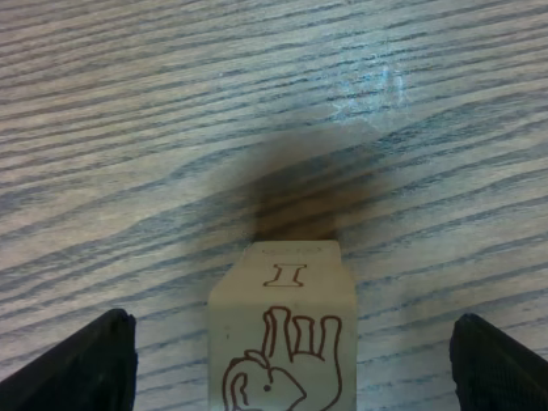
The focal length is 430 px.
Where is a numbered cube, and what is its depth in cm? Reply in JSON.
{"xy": [282, 303], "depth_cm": 8.6}
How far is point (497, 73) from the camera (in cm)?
13.9
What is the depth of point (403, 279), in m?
0.144
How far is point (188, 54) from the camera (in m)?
0.144
